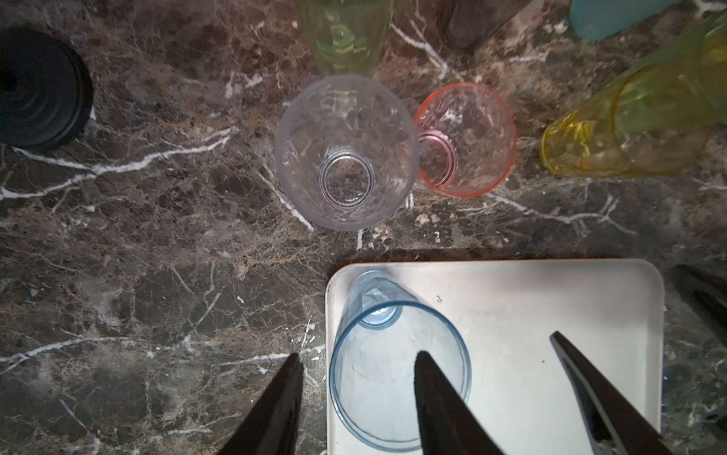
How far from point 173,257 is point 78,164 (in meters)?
0.137

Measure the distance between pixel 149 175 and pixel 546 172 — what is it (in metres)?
0.447

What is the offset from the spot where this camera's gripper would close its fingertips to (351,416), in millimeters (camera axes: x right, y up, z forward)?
(-2, -57, 57)

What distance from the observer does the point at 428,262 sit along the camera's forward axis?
277mm

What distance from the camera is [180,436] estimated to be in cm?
28.8

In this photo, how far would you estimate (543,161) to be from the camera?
0.953 feet

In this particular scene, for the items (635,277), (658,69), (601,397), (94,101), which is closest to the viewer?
(601,397)

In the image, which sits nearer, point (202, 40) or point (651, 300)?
point (202, 40)

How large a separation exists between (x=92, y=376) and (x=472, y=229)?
45.3cm

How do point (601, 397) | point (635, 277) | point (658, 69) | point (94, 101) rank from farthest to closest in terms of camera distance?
1. point (635, 277)
2. point (94, 101)
3. point (658, 69)
4. point (601, 397)

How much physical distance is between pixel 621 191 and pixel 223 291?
0.471 meters

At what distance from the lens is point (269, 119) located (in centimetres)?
28.2

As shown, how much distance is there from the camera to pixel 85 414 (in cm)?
28.4

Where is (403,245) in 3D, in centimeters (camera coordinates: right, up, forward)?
(5.4, -2.7, 29.1)

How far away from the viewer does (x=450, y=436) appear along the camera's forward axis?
0.061 m

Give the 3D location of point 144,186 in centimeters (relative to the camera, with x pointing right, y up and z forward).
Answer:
(-23.1, 3.4, 28.0)

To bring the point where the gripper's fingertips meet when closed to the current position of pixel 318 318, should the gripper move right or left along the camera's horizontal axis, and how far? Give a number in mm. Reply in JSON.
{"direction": "left", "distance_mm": 42}

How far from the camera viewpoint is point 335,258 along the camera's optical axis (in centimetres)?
28.9

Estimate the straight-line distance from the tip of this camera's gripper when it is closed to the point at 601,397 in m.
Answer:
0.173

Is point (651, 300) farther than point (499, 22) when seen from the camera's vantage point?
Yes

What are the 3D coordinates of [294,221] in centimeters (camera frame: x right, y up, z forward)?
(-6.9, -0.2, 28.6)

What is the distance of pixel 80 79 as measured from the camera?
0.865 ft

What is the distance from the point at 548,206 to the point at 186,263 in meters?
0.417

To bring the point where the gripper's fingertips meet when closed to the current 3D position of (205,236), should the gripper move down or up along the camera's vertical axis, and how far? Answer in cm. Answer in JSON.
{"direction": "up", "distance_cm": 3.4}

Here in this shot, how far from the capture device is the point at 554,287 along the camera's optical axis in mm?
295

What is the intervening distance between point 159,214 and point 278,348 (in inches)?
7.52
